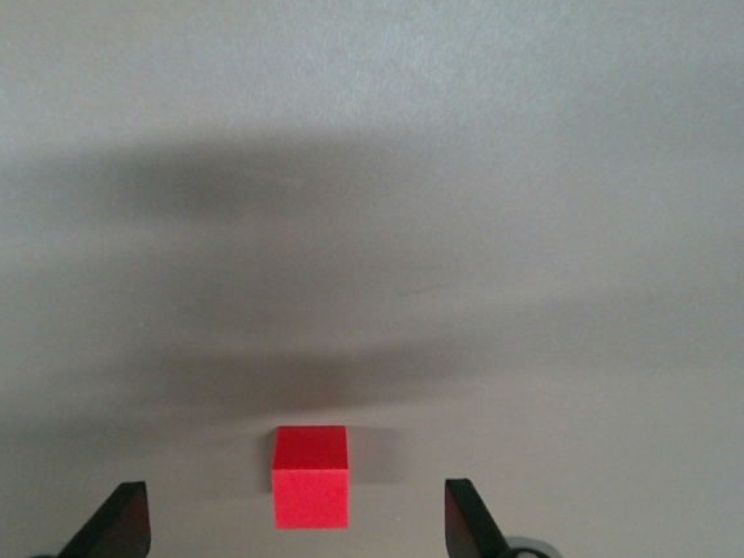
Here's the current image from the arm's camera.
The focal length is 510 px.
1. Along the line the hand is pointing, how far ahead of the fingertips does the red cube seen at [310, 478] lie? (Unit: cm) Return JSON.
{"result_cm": 6.2}
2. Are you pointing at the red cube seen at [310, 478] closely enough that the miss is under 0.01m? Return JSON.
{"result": false}
